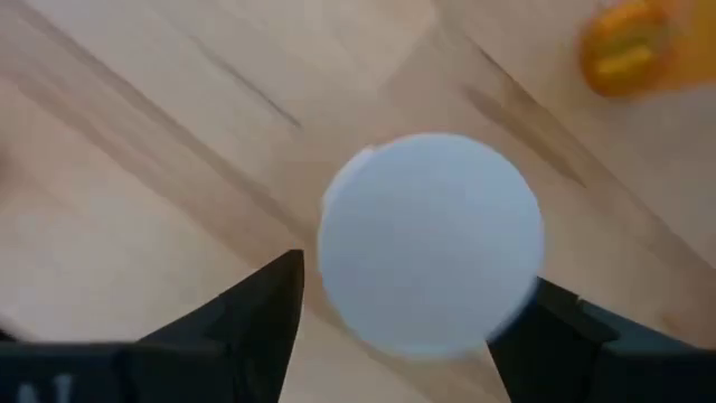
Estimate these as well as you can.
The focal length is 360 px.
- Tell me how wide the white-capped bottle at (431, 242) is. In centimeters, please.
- Looks like 4.4cm.
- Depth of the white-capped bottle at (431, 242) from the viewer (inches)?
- Its depth is about 2.7in.
